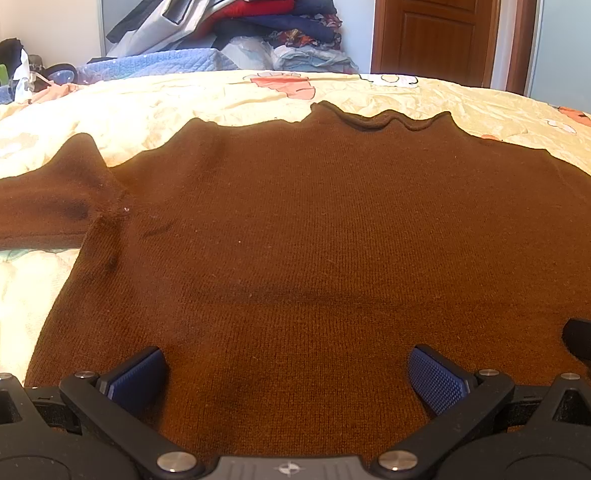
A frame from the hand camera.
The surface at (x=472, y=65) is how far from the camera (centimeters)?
223.0 cm
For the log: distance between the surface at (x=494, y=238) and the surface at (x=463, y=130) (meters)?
0.206 m
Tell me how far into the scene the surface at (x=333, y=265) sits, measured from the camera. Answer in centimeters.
18.8 cm
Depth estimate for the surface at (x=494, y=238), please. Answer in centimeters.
21.5 cm
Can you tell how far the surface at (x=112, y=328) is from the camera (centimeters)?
14.9 cm
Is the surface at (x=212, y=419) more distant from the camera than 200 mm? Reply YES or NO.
NO
